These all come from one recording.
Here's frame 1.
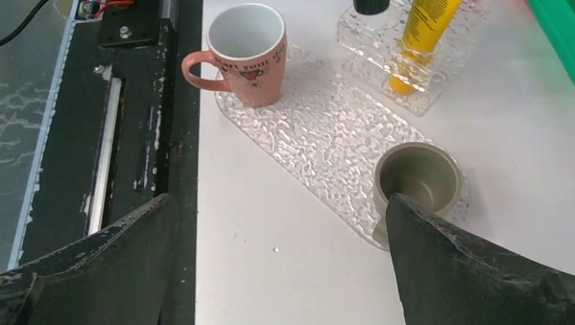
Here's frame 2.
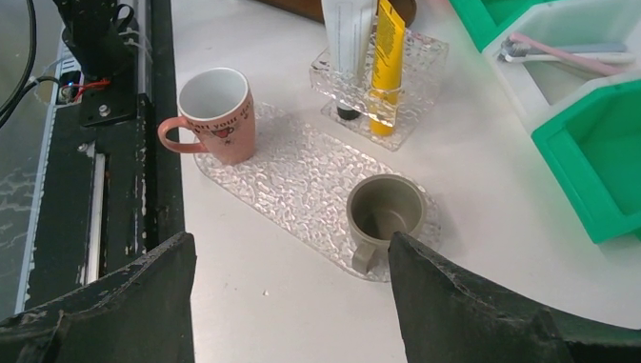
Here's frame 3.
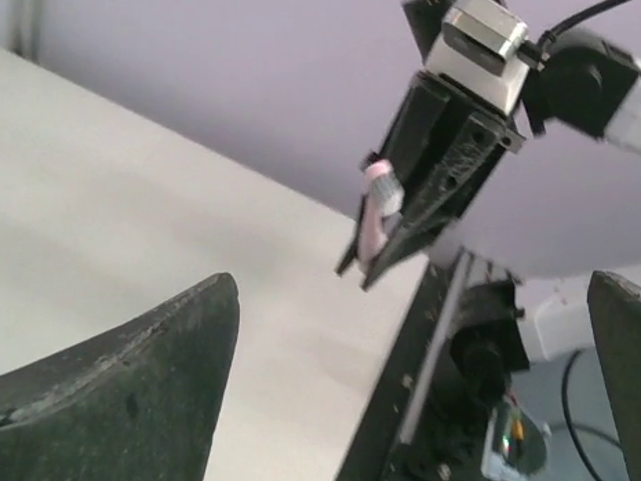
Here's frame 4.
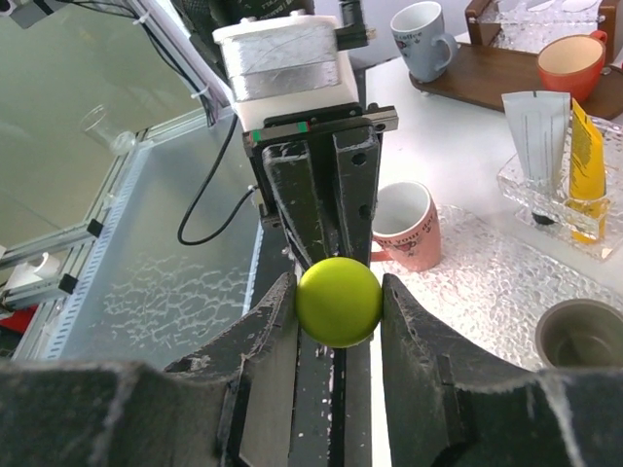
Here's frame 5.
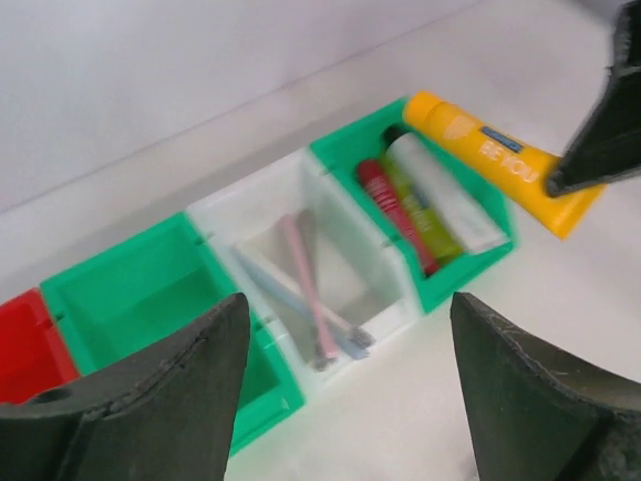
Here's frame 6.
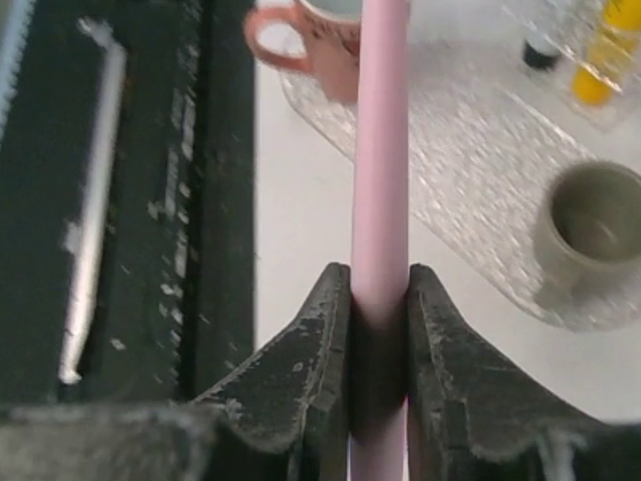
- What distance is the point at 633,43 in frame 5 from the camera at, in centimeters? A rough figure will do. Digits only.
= 27
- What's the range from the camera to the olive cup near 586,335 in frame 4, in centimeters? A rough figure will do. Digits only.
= 32
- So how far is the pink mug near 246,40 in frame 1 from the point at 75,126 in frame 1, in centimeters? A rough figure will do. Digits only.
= 20
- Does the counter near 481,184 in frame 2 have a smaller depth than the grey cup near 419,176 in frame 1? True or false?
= False.
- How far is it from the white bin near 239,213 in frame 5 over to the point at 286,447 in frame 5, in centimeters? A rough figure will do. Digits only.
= 20
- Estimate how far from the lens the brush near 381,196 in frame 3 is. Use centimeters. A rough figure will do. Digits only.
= 35
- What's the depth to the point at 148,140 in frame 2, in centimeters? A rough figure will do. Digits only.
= 48
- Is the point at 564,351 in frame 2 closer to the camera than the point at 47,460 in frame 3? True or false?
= True.
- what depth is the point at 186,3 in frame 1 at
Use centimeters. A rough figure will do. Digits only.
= 51
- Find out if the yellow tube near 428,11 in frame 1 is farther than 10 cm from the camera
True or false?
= True.
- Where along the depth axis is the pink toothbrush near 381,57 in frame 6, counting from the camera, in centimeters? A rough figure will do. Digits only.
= 13
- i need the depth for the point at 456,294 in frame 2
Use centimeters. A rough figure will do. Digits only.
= 9
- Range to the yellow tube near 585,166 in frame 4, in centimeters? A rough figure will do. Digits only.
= 30
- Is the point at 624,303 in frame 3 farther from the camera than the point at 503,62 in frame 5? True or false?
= False.
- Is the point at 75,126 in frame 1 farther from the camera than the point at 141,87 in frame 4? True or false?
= False.
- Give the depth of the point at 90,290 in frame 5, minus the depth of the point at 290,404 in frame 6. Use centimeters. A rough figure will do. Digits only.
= 31
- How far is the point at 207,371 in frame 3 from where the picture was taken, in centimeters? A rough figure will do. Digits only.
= 13
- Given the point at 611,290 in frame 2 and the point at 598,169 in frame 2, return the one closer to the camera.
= point at 611,290 in frame 2
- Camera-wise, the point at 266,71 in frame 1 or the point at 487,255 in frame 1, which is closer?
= point at 487,255 in frame 1
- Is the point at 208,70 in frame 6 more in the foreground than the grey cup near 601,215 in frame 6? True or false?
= False.
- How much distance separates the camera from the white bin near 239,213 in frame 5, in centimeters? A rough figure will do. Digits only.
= 44
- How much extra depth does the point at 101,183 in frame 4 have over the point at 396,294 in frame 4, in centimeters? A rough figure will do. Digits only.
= 86
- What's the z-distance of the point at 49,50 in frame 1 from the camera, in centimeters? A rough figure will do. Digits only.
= 48
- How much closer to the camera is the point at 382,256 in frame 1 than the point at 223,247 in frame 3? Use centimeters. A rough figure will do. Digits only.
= 36
